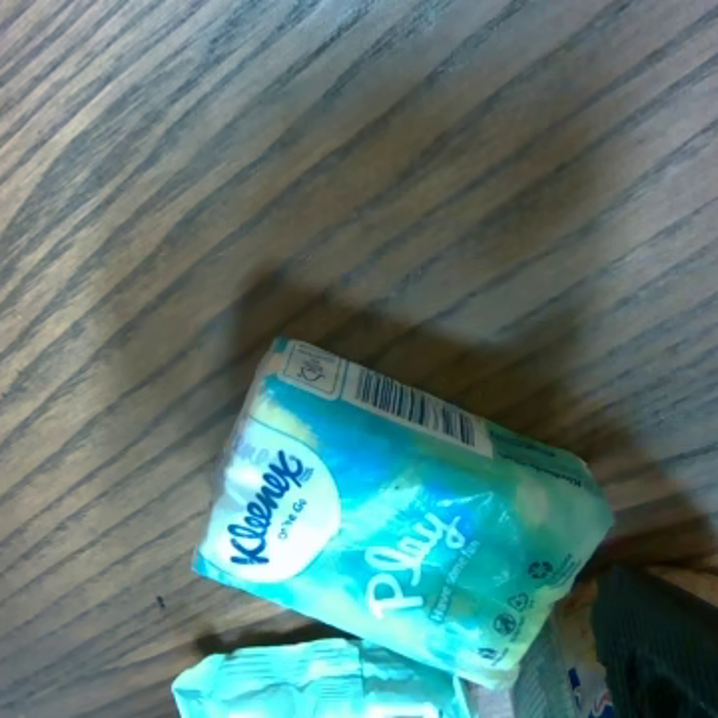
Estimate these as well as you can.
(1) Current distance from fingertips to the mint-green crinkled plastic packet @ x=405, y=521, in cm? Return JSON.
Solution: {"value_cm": 3.3}
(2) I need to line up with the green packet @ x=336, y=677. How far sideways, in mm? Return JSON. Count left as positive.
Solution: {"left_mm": -13}
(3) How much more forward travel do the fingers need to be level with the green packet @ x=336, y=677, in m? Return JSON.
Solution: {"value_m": 0.057}
